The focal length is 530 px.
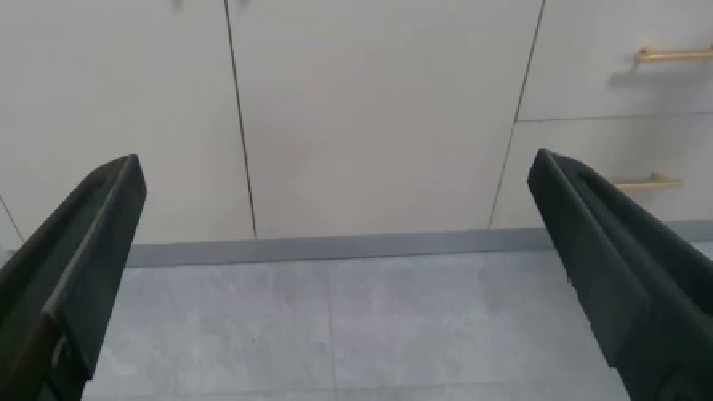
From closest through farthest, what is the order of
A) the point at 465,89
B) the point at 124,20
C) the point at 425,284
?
1. the point at 124,20
2. the point at 465,89
3. the point at 425,284

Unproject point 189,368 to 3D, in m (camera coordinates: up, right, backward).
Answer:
(-0.280, -0.280, -0.848)

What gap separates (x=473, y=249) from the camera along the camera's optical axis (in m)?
1.085

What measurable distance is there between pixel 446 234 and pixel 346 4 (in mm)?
529

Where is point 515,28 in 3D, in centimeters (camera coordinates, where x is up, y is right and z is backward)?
(23.7, 21.5, -73.2)

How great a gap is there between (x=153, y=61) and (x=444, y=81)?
415 millimetres

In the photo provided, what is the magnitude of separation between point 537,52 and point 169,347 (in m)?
0.754

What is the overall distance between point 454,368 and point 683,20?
61.7cm

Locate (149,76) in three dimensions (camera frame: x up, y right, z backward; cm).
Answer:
(17.5, -29.0, -69.9)

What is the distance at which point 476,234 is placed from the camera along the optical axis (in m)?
1.059

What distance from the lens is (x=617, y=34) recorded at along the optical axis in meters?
0.760

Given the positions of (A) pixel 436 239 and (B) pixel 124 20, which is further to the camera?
(A) pixel 436 239

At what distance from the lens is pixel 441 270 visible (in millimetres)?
1047

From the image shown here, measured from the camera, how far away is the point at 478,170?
35.04 inches

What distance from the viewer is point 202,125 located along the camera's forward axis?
0.764 meters

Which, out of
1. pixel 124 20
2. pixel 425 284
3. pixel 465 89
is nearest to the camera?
pixel 124 20

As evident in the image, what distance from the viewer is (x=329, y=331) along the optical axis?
927 mm

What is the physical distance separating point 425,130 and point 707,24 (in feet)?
1.357

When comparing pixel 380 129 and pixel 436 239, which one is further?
pixel 436 239

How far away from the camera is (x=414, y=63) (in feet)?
2.447

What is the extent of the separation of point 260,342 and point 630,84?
28.38 inches

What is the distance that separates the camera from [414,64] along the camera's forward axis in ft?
2.447

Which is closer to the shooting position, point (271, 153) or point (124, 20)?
point (124, 20)
